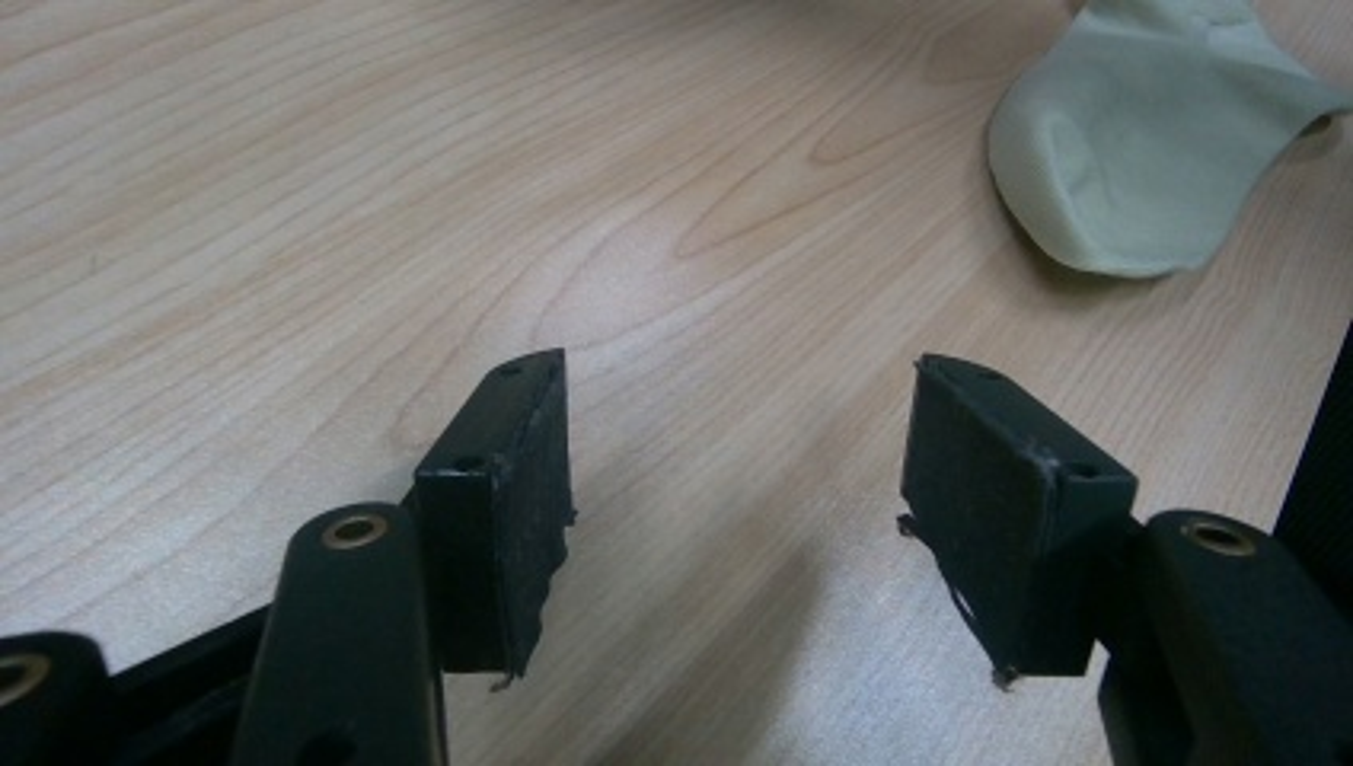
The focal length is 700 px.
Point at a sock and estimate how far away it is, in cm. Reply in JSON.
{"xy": [1143, 122], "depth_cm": 20.4}
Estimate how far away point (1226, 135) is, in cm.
21.0
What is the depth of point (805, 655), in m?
0.109
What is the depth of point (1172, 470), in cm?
14.3
